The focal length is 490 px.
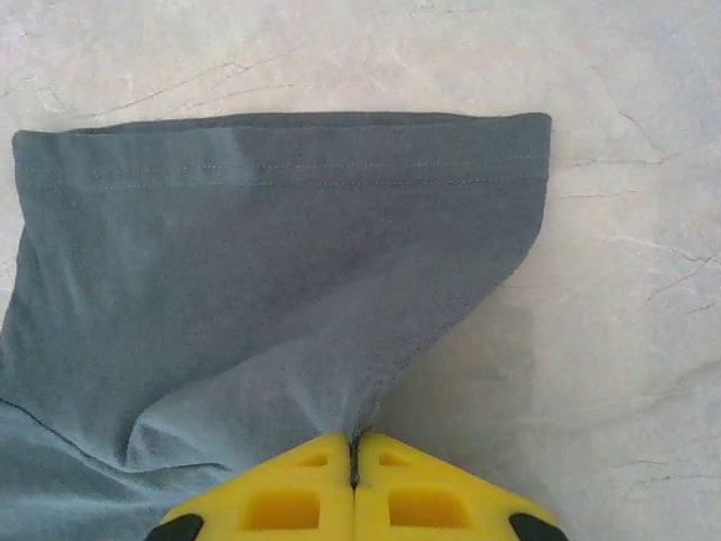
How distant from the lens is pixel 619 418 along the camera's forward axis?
164 millimetres

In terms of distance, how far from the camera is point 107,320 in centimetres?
19.6

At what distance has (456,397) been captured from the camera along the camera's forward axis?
0.571 feet

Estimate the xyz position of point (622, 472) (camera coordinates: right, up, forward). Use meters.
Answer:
(0.088, -0.068, 0.164)

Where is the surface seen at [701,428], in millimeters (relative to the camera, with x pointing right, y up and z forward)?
(111, -51, 159)

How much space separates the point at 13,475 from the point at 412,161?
20.9cm

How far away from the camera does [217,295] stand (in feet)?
0.61

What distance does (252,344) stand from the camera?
0.601 ft

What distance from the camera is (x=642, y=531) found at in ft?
0.54

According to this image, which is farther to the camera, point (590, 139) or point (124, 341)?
point (124, 341)

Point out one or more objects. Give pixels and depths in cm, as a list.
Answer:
- sleeve (278, 264): 18.1 cm

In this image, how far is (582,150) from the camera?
0.16m

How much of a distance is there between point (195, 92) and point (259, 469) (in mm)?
159

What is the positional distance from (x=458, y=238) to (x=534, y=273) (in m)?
0.03

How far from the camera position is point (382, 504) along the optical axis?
2.62 inches

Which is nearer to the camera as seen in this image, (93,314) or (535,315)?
(535,315)

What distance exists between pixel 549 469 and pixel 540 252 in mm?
75

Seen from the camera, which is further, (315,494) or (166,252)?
(166,252)
